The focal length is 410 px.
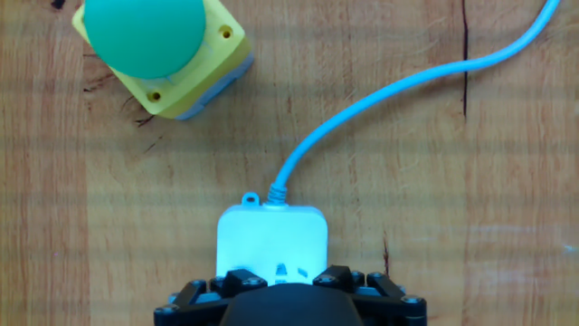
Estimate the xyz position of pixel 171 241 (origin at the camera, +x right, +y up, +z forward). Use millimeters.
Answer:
(-89, -53, 298)

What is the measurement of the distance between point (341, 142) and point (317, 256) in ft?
0.275

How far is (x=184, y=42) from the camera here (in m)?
0.205

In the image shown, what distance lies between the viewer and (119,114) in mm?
291

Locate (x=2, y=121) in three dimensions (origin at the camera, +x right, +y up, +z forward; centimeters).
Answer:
(-20.6, 3.3, 28.9)

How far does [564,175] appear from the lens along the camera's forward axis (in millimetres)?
303

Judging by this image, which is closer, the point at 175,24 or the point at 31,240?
the point at 175,24

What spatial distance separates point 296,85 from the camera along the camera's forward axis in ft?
0.963

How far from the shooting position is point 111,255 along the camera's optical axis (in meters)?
0.298

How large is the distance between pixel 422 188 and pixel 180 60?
0.192m

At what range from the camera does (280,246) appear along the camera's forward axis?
269 millimetres

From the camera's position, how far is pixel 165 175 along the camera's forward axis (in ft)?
0.969

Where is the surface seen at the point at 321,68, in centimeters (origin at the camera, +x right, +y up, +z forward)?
(2.0, 7.2, 29.3)

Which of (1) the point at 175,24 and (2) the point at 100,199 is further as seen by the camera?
(2) the point at 100,199

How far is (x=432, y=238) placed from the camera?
0.995 ft

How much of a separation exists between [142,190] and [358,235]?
0.528ft

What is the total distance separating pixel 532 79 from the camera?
298 mm

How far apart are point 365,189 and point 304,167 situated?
0.048 m

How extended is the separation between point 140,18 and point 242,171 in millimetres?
127

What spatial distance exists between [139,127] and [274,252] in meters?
0.131
